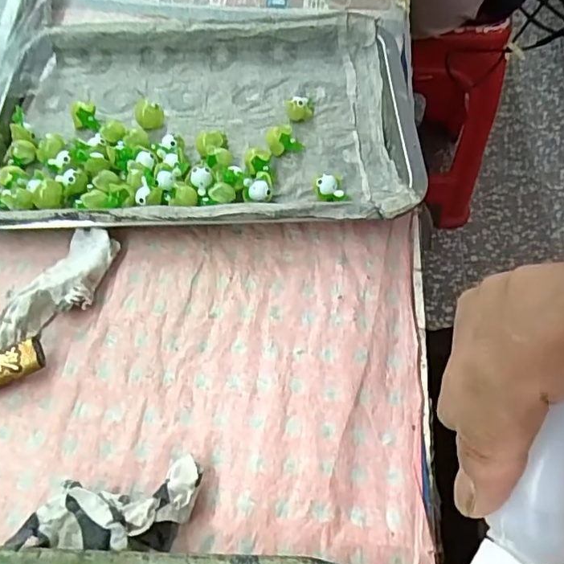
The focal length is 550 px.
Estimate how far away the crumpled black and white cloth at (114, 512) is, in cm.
26.3
